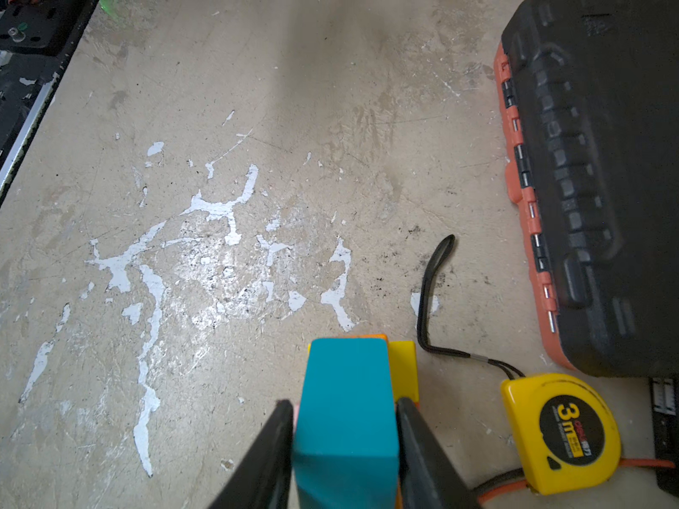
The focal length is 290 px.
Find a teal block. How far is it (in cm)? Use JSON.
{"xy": [344, 444], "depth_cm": 7.9}
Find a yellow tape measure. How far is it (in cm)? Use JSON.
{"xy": [562, 421], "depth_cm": 17.0}
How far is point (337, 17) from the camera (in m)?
0.303
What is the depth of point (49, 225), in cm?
25.0
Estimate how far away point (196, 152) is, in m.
0.264
